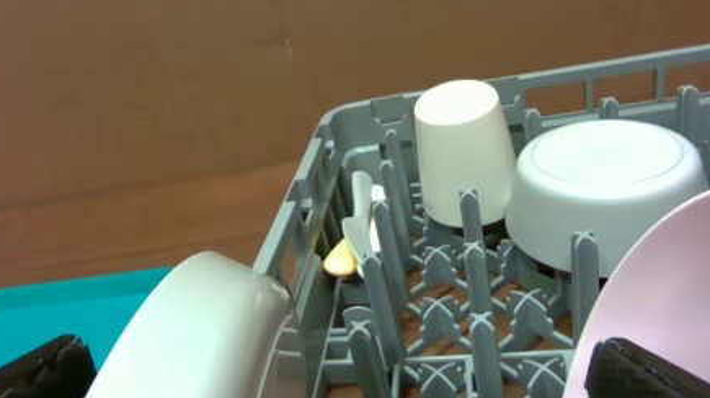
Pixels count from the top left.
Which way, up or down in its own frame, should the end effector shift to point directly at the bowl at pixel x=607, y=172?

For pointing at the bowl at pixel x=607, y=172, the required vertical shift in the gripper's frame is down.

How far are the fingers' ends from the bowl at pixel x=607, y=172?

It's 24.4 centimetres.

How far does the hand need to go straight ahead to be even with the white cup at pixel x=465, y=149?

Something like 24.3 centimetres.

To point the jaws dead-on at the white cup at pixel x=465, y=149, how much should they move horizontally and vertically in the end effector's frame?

Move 7.9 centimetres to the right and 5.7 centimetres down.

